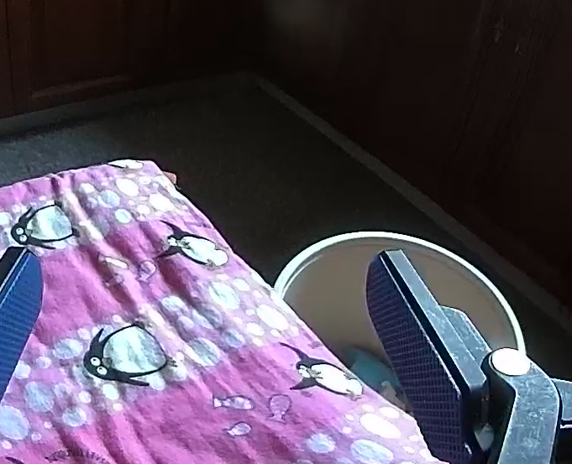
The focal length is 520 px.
Which of the two, the spot at <259, 241> or the pink cloth at <127, 421>, is further from the camera?
A. the spot at <259, 241>
B. the pink cloth at <127, 421>
-> A
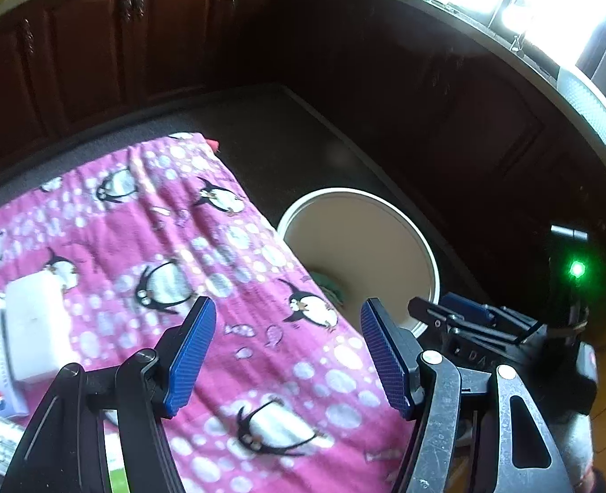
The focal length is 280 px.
Which of the two, the cloth at <184, 284> or the spot at <425, 116>, is further from the camera?
A. the spot at <425, 116>
B. the cloth at <184, 284>
-> A
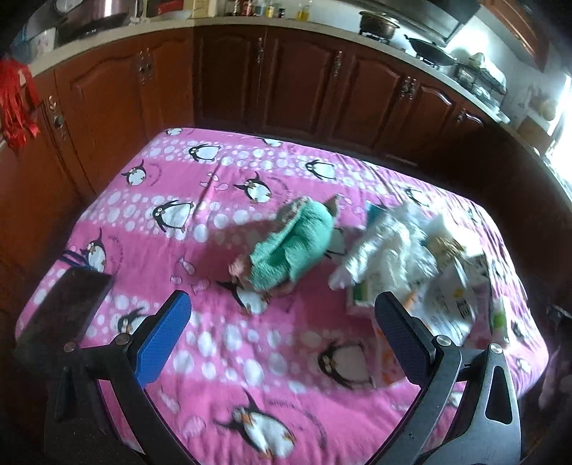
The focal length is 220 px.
Which of the two, the spot at <319, 67> or the crumpled teal cloth at <293, 246>, is further from the camera?
A. the spot at <319, 67>
B. the crumpled teal cloth at <293, 246>
-> A
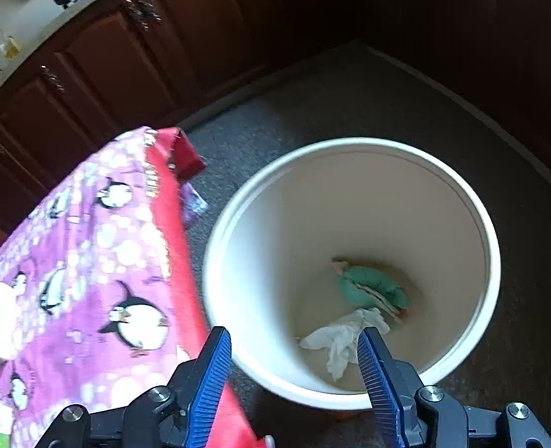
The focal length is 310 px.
Which of the two, the bucket at <480, 213> or the white tissue at <344, 342>, is further from the camera?
A. the white tissue
B. the bucket
-> A
